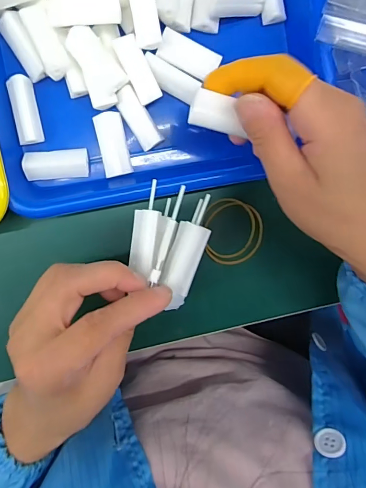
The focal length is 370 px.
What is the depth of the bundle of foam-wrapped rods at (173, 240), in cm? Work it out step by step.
Endpoints: (207, 194), (167, 310)
Actual size ~ 7.6 cm
Size in pixels = sqrt((207 - 167)**2 + (310 - 194)**2) = 123 px
Distance = focal length * actual size / size in pixels = 370 * 7.6 / 123 = 22.9 cm
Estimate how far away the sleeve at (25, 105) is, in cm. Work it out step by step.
Endpoints: (16, 74), (32, 144)
Actual size ~ 5.2 cm
Size in pixels = sqrt((32 - 16)**2 + (144 - 74)**2) = 72 px
Distance = focal length * actual size / size in pixels = 370 * 5.2 / 72 = 26.7 cm
